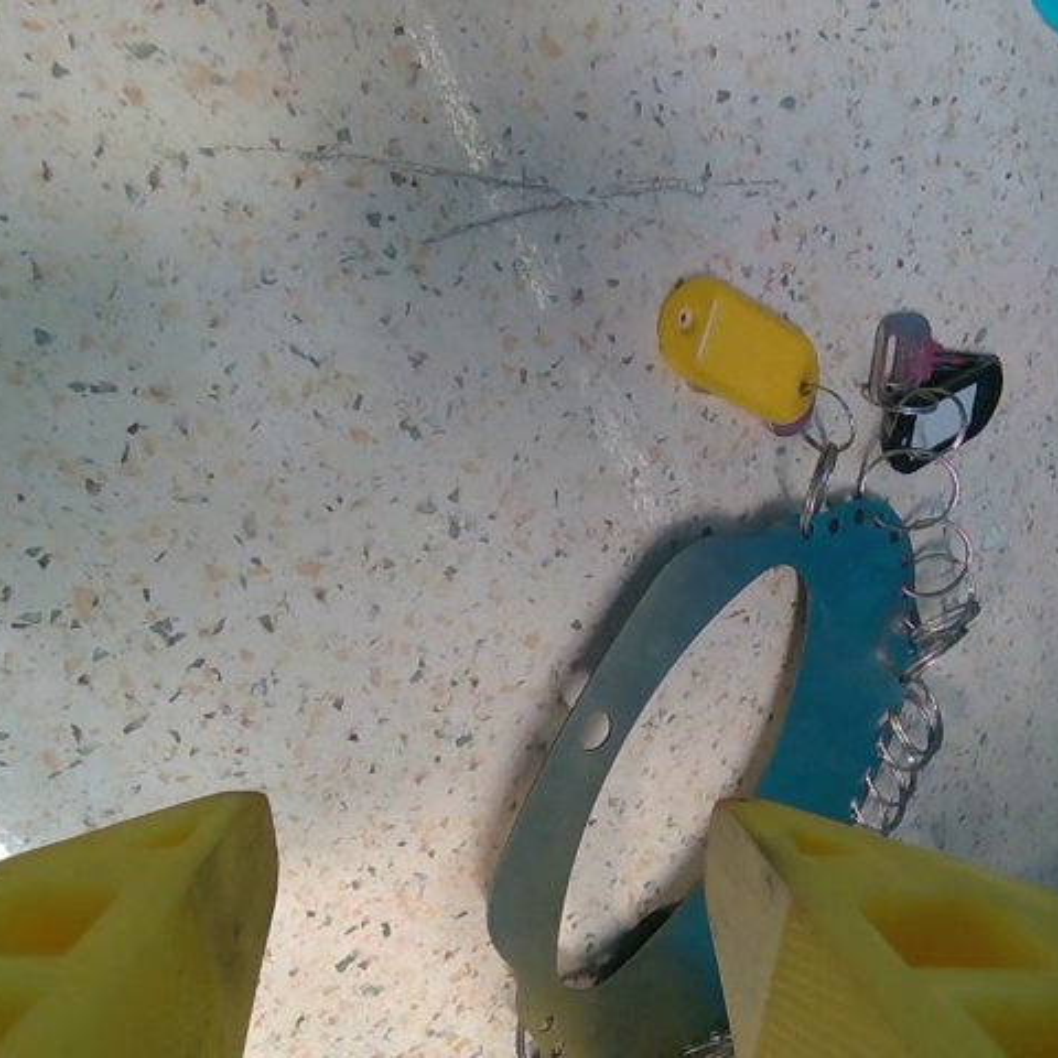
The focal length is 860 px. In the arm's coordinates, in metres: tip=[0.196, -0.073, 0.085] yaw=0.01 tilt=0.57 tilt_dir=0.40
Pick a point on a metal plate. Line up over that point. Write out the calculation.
Metal plate: pixel (662, 1003)
Where the gripper would land: (280, 620)
Error right in the image ≈ 0.092 m
Error up in the image ≈ -0.125 m
Image right, in the arm's axes = (cos(yaw), sin(yaw)) = (cos(0.01), sin(0.01)) = (1.000, 0.010)
Image up, in the arm's axes = (-sin(yaw), cos(yaw)) = (-0.010, 1.000)
Move = error right × image right + error up × image up = 0.092 × (1.000, 0.010) + (-0.125) × (-0.010, 1.000) = (0.093, -0.124) m
Target = tip + move = (0.196, -0.073) + (0.093, -0.124) = (0.289, -0.197) m
Distance to move = √(0.093² + (-0.124)²) = 0.155 m
Lined up before the move (within 0.02 m)? 0.155 ≥ 0.02, so no
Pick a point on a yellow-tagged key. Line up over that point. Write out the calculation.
Yellow-tagged key: pixel (721, 340)
Where the gripper would land: (280, 620)
Error right in the image ≈ 0.098 m
Error up in the image ≈ 0.048 m
Image right, in the arm's axes = (cos(yaw), sin(yaw)) = (cos(0.01), sin(0.01)) = (1.000, 0.010)
Image up, in the arm's axes = (-sin(yaw), cos(yaw)) = (-0.010, 1.000)
Move = error right × image right + error up × image up = 0.098 × (1.000, 0.010) + 0.048 × (-0.010, 1.000) = (0.098, 0.049) m
Target = tip + move = (0.196, -0.073) + (0.098, 0.049) = (0.294, -0.024) m
Distance to move = √(0.098² + 0.049²) = 0.110 m
Lined up before the move (within 0.02 m)? 0.110 ≥ 0.02, so no
